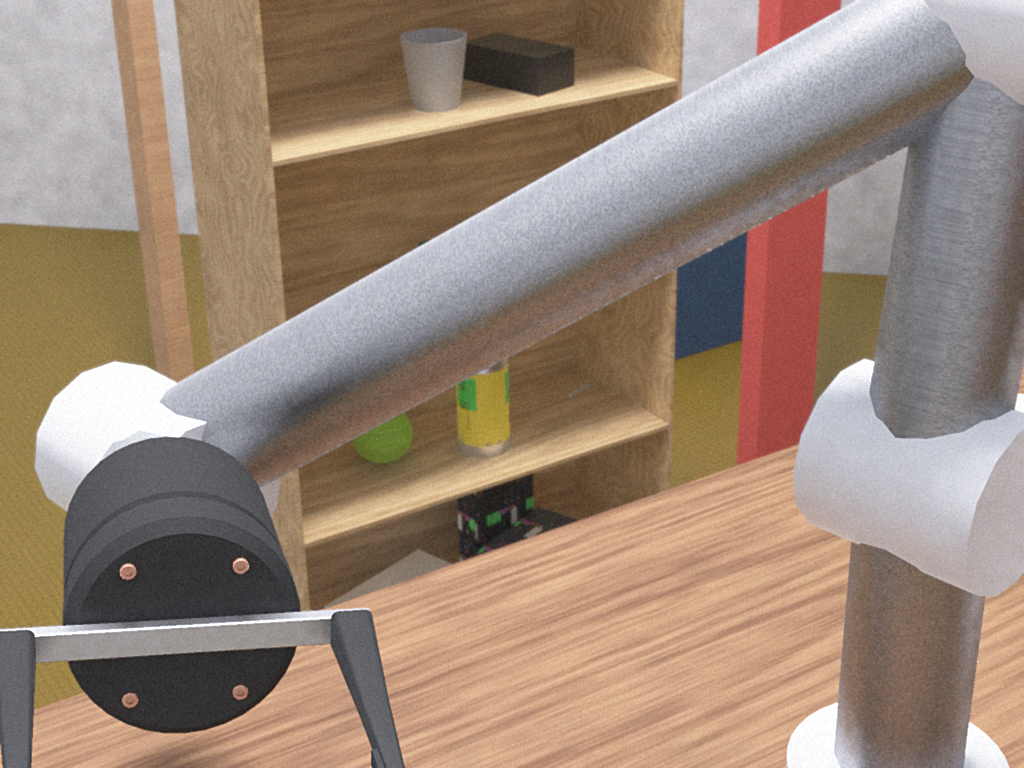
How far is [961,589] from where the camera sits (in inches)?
23.66

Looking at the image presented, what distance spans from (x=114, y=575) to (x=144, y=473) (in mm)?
55

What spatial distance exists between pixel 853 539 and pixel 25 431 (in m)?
2.558

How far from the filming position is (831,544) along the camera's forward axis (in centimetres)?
88.0

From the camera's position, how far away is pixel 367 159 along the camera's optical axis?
185.2cm

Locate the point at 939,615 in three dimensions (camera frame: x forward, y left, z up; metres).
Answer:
(0.603, -0.159, -0.086)

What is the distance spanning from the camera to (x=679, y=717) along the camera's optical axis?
0.746 m

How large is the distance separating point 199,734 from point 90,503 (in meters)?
0.229

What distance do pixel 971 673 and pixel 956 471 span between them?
104 millimetres

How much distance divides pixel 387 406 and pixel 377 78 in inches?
49.78

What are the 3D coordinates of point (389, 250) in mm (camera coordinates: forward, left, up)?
(1913, 144, 157)

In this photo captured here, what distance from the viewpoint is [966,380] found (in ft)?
1.858

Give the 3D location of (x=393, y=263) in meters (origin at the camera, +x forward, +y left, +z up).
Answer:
(0.612, 0.045, 0.045)

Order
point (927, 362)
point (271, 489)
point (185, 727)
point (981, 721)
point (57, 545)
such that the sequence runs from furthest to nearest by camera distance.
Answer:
point (57, 545)
point (981, 721)
point (271, 489)
point (927, 362)
point (185, 727)

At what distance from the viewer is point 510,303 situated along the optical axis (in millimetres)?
583

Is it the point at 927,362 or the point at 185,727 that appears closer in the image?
the point at 185,727

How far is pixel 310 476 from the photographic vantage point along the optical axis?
6.186 feet

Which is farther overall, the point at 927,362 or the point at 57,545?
the point at 57,545

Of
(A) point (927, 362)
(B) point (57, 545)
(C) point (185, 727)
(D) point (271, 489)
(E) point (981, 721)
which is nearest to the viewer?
(C) point (185, 727)

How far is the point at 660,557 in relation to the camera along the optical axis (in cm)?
87.1

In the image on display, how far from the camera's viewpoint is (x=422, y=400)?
2.031 feet

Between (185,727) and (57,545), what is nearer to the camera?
(185,727)

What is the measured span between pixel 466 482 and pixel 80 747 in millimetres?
1143
